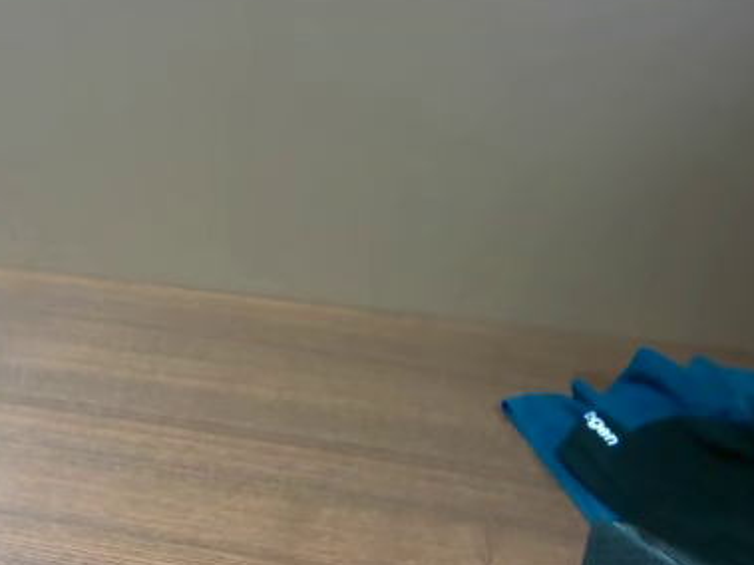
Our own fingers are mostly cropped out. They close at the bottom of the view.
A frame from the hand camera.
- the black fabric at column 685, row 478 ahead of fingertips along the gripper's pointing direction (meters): 0.240
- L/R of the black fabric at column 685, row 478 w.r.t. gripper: right
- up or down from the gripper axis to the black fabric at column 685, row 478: down
